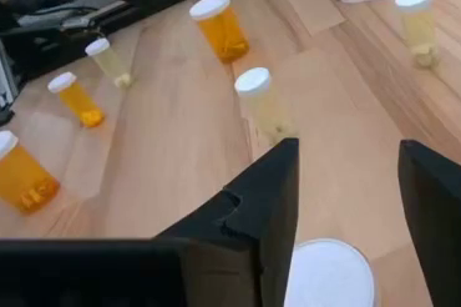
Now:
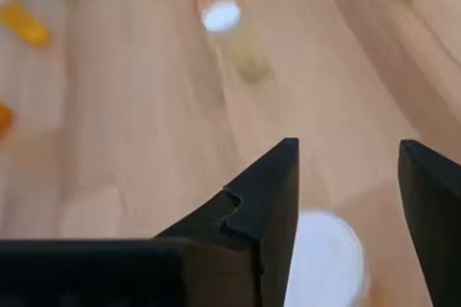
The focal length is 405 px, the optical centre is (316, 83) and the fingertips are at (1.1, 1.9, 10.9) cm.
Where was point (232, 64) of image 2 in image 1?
[261, 129]
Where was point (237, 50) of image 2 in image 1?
[266, 116]
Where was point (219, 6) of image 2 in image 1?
[250, 71]
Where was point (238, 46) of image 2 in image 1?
[267, 113]
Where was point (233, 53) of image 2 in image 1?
[262, 118]
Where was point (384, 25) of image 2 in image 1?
[409, 92]
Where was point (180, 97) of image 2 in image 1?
[210, 164]
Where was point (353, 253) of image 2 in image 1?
[363, 278]
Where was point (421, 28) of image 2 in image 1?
[447, 93]
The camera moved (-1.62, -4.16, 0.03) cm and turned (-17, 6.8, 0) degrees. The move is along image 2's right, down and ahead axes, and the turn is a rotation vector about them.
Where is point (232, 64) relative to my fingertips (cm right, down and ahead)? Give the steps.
In image 1: (261, 129)
Lens distortion: small
Without the rotation = (261, 129) rotated by (17, -6.8, 0) degrees = (210, 7)
Disparity in y = 7 − 64 = -57 px
Pixels from centre = 7 − 83 = -76 px
Depth = (focal length × move down − pixels from centre × move ahead) ÷ disparity = (405 × (-4.16) − (-76) × 0.03) ÷ (-57) = (-1684.8 − (-2.28)) ÷ (-57) = -1682.52 ÷ (-57) = 29.5 cm
Right of the camera = (x − centre x) × depth ÷ focal length = (232 − 316) × 29.5 ÷ 405 = -6.1 cm
Down from the camera = (y − centre y) × depth ÷ focal length = (64 − 83) × 29.5 ÷ 405 = -1.4 cm
Offset = (right, down, depth) − fingertips = (-6.1, -1.4, 29.5) − (1.1, 1.9, 10.9) = (-7.2, -3.3, 18.6) cm
Between the fingers? no
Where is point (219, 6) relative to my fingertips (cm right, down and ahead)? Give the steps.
In image 1: (250, 71)
Lens distortion: small
Without the rotation = (250, 71) rotated by (17, -6.8, 0) degrees = (194, -56)
Disparity in y = -56 − 6 = -62 px
Pixels from centre = -56 − 83 = -139 px
Depth = (focal length × move down − pixels from centre × move ahead) ÷ disparity = (405 × (-4.16) − (-139) × 0.03) ÷ (-62) = (-1684.8 − (-4.17)) ÷ (-62) = -1680.63 ÷ (-62) = 27.1 cm
Right of the camera = (x − centre x) × depth ÷ focal length = (219 − 316) × 27.1 ÷ 405 = -6.5 cm
Down from the camera = (y − centre y) × depth ÷ focal length = (6 − 83) × 27.1 ÷ 405 = -5.2 cm
Offset = (right, down, depth) − fingertips = (-6.5, -5.2, 27.1) − (1.1, 1.9, 10.9) = (-7.6, -7.1, 16.2) cm
Between the fingers? no
